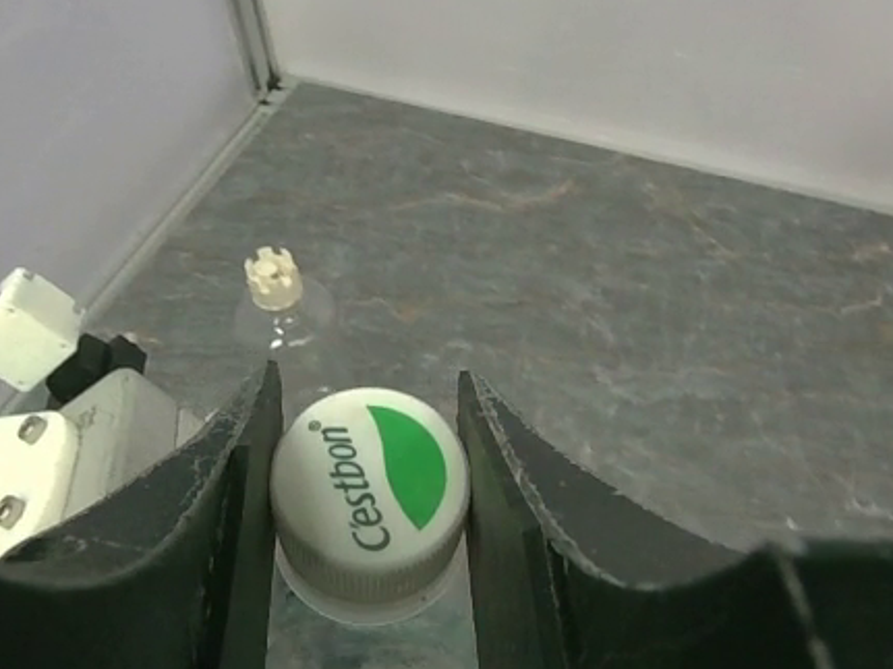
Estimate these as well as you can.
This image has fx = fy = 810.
Measured from the camera, the green label at column 415, row 462 is 0.13 m away.
The real-world length of the green label at column 415, row 462 comes to approximately 0.02 m.
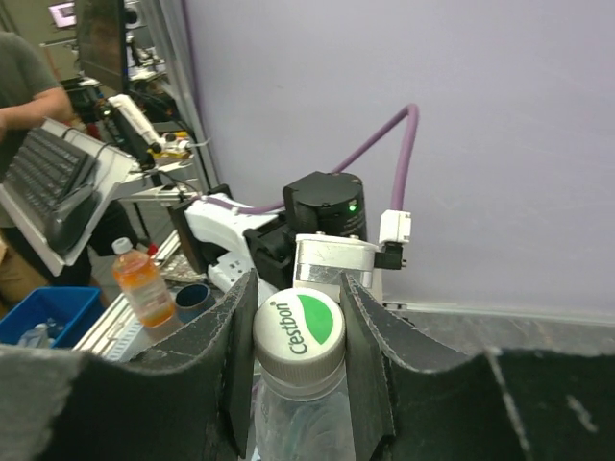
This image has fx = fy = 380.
Measured from the camera, the blue cup at column 193, row 300 is 0.81 m away.
The real-world length of the orange bottle at column 135, row 271 comes to approximately 0.20 m.
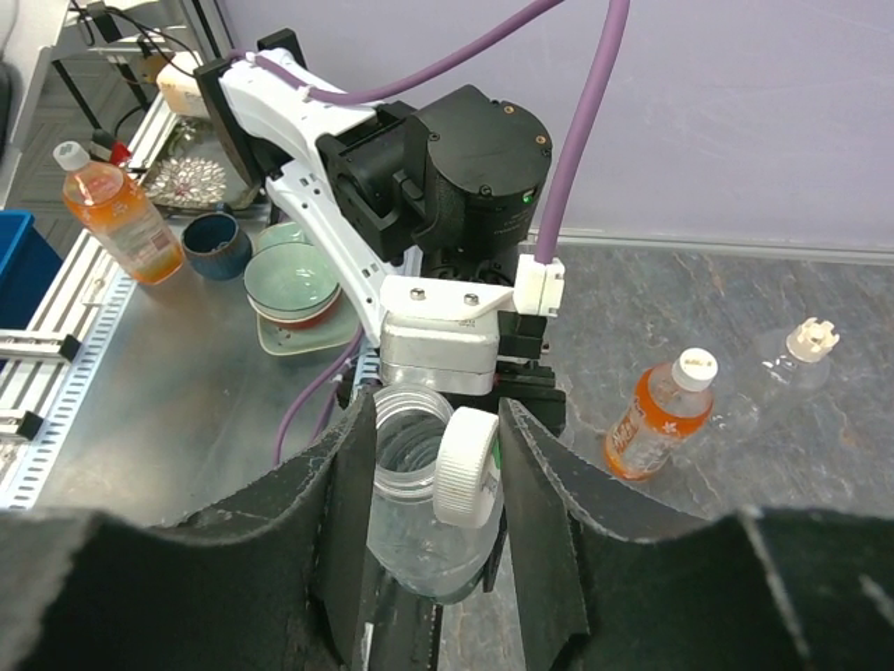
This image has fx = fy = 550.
Measured from the camera, the small white ribbed bottle cap at column 693, row 371 is 0.42 m away.
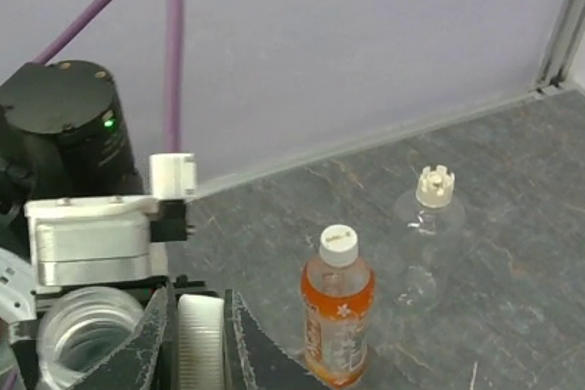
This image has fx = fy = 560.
Measured from the camera, the small white ribbed bottle cap at column 339, row 238 is 0.45 m away.
